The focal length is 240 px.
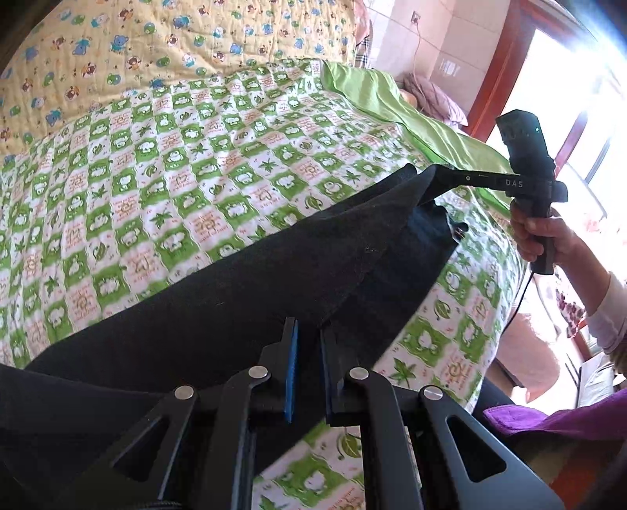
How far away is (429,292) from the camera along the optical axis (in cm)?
24.0

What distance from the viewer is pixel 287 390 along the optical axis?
0.066 metres

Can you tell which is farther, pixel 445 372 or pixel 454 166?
pixel 454 166

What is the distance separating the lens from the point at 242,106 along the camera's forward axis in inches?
15.48

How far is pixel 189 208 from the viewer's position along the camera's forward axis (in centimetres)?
25.6

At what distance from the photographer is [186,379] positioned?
5.60 inches

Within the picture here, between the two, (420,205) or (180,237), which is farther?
(420,205)

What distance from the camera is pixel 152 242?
0.721 ft

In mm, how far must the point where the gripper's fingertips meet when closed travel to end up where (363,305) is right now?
103

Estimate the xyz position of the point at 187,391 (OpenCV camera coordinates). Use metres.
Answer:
(-0.038, 0.040, 0.061)

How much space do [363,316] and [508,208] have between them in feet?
1.395

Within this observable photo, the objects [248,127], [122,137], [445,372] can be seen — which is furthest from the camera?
[248,127]

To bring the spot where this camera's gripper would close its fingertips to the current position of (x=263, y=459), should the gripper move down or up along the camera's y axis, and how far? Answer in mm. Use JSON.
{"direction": "down", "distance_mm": 110}

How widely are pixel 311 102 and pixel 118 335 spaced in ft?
1.811

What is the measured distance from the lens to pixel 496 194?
39.0 centimetres

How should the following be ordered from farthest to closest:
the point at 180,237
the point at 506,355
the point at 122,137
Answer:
the point at 506,355
the point at 122,137
the point at 180,237

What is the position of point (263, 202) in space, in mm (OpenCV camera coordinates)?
(-55, -74, 286)

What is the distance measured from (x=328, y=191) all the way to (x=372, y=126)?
0.888 feet

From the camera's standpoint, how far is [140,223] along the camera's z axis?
0.748 feet

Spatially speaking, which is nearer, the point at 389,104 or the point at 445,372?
the point at 445,372

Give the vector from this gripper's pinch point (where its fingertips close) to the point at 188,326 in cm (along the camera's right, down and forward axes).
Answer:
(-8.9, 1.3, 2.9)

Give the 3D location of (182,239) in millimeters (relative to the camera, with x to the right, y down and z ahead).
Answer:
(-134, -25, 231)

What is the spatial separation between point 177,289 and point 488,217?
48.2 centimetres

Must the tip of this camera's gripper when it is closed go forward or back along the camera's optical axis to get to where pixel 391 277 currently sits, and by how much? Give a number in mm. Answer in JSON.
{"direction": "forward", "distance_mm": 108}

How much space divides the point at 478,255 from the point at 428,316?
147mm

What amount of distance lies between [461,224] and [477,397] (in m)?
0.233

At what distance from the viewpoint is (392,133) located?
1.408ft
